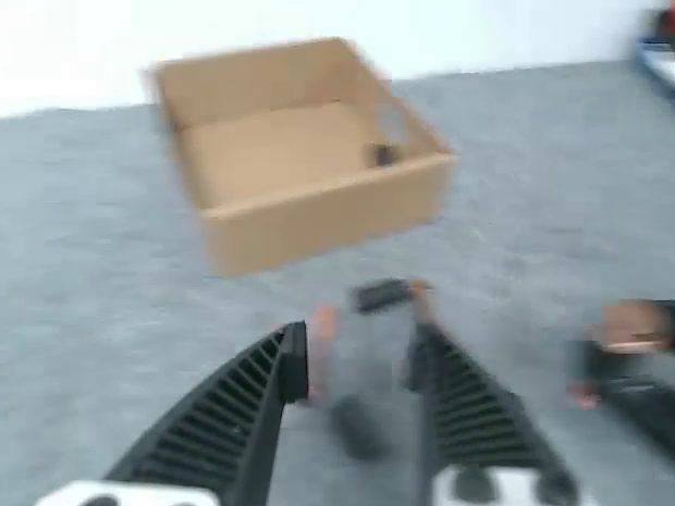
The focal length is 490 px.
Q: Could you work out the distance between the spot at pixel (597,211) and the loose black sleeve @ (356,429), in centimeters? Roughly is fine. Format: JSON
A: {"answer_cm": 26}
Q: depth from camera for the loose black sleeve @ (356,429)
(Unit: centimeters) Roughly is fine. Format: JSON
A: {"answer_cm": 27}
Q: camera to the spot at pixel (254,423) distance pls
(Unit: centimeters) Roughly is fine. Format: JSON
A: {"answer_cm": 9}
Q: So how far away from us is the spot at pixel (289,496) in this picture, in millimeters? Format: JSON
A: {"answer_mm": 245}
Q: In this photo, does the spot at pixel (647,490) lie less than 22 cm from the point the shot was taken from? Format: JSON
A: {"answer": false}
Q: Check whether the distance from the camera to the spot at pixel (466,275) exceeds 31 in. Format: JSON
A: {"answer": false}
